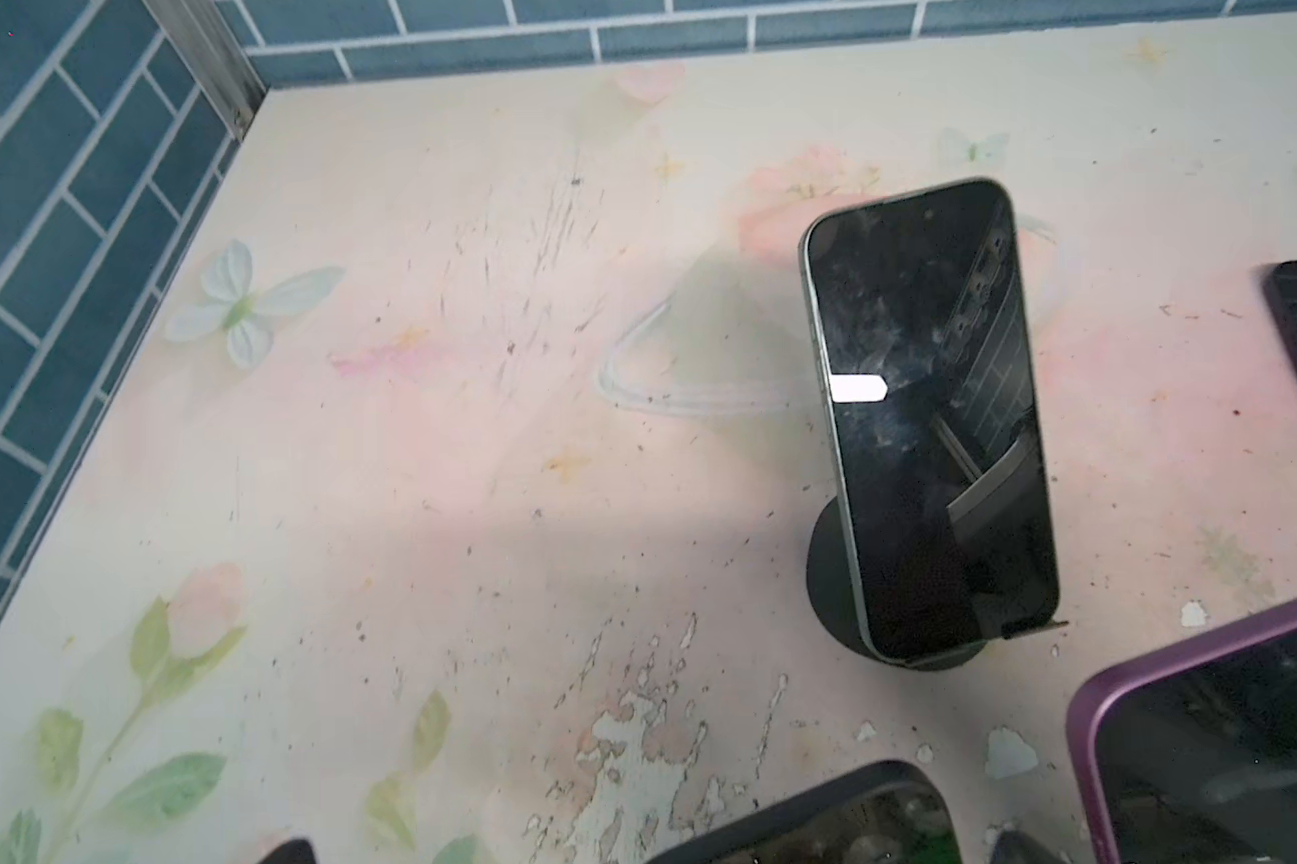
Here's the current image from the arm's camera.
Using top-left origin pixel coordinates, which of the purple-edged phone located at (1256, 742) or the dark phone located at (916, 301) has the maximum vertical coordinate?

The purple-edged phone

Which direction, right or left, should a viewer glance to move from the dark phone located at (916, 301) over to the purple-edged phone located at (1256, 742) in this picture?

Right

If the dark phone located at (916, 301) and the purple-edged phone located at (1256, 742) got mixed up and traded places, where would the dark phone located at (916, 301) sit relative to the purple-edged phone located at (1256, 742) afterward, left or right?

Right

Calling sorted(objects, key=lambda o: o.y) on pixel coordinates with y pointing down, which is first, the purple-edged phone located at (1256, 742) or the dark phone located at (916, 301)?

The dark phone

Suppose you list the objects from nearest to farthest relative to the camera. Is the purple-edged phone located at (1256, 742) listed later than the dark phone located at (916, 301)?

No

